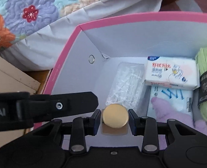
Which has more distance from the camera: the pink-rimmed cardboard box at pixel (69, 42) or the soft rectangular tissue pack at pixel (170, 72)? pink-rimmed cardboard box
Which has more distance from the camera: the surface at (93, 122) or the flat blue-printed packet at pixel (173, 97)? flat blue-printed packet at pixel (173, 97)
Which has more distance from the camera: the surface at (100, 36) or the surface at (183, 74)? surface at (100, 36)
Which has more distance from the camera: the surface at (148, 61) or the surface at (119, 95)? surface at (119, 95)
